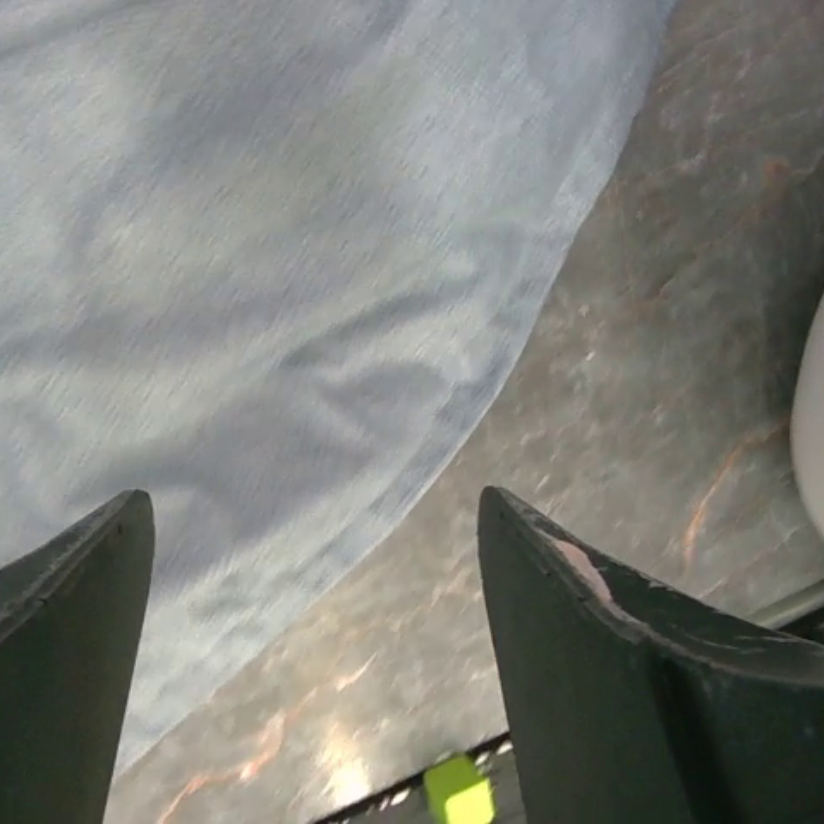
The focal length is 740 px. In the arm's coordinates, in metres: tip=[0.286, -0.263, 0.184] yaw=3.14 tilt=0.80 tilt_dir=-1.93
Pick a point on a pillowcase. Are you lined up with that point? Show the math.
Pillowcase: pixel (66, 294)
Where the gripper would land if lowered straight down: (175, 403)
Offset right in the picture: about -0.041 m
Offset up in the picture: about 0.045 m
Picture right, in the arm's axes = (cos(yaw), sin(yaw)) = (cos(3.14), sin(3.14)) = (-1.000, 0.002)
Picture up, in the arm's axes = (-sin(yaw), cos(yaw)) = (-0.002, -1.000)
Move = offset right * picture right + offset up * picture up = -0.041 * (-1.000, 0.002) + 0.045 * (-0.002, -1.000) = (0.041, -0.045) m
Target = tip + move = (0.286, -0.263) + (0.041, -0.045) = (0.327, -0.308) m
Distance to move = sqrt(0.041^2 + (-0.045)^2) = 0.061 m
Lined up (within 0.02 m)? 0.061 >= 0.02, so no
